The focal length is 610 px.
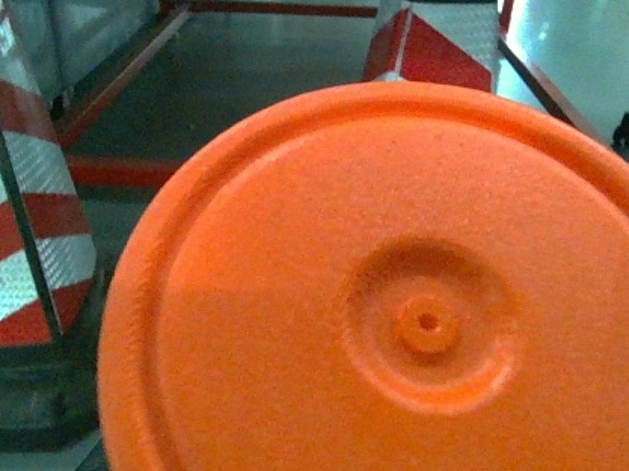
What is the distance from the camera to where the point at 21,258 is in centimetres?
69.6

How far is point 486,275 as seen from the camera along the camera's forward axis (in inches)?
2.80

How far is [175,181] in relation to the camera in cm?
7.3

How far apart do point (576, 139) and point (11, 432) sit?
791mm

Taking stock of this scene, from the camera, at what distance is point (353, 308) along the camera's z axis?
0.072 m

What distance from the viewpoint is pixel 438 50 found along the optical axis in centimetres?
64.4

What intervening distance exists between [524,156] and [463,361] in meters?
0.025

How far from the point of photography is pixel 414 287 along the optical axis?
0.072m

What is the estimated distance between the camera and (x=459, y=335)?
0.071m

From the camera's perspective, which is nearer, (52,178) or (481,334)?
(481,334)

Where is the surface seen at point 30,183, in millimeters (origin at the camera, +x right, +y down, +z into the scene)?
(-329, -61, 692)

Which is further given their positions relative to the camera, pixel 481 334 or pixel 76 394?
pixel 76 394

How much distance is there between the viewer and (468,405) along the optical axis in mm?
71

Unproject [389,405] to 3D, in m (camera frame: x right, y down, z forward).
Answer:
(0.009, 0.020, 0.071)

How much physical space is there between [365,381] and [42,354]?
0.777 meters

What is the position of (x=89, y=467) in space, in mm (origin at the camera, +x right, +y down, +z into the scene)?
(-29, 30, 79)

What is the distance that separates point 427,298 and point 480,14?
633 mm

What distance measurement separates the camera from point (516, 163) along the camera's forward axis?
0.069 meters

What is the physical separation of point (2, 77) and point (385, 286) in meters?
0.690

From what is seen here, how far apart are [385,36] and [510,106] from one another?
64.0 centimetres
